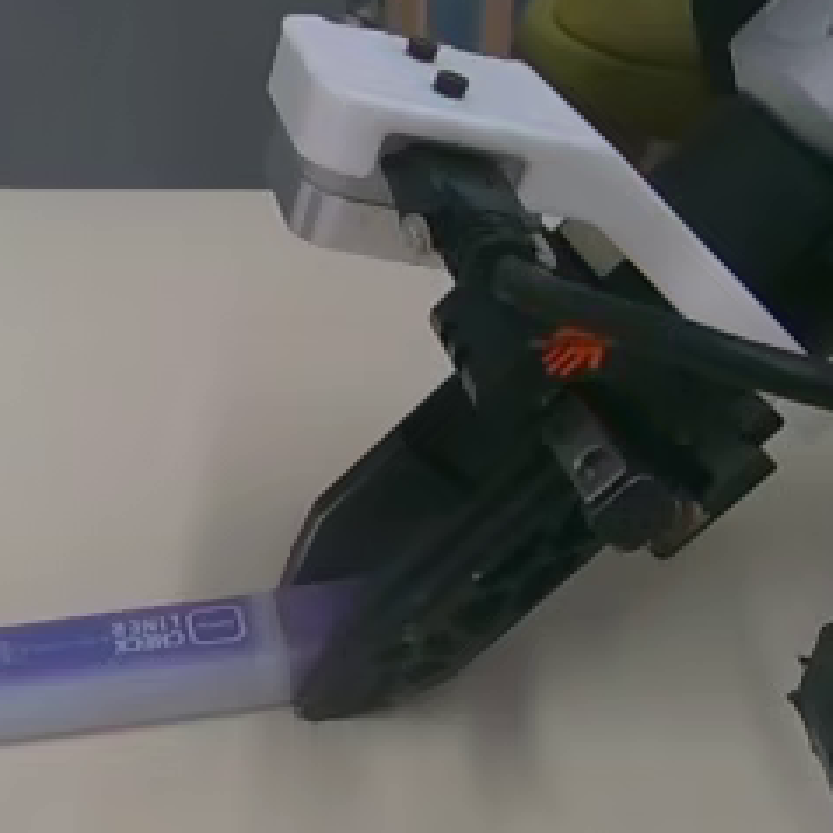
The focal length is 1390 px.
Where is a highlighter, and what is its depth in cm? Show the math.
Position in the image: (99, 673)
Endpoints: (127, 611), (143, 725)
Size in the image = √((143 - 127)² + (725 - 611)²) = 115 px
Real size ≈ 2.5 cm
Distance from the camera = focal length · real size / size in the image = 1390 · 2.5 / 115 = 30.2 cm
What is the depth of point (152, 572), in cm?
32.4
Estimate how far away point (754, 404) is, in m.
0.225
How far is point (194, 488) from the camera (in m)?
0.354
